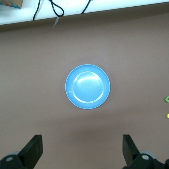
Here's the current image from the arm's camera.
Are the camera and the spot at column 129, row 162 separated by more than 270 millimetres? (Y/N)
N
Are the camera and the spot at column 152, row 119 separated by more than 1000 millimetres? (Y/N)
N
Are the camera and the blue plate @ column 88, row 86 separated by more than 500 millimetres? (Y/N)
Y
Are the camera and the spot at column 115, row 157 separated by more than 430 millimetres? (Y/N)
Y
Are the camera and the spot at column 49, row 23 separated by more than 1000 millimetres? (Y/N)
N
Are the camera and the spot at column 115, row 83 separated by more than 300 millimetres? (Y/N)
Y
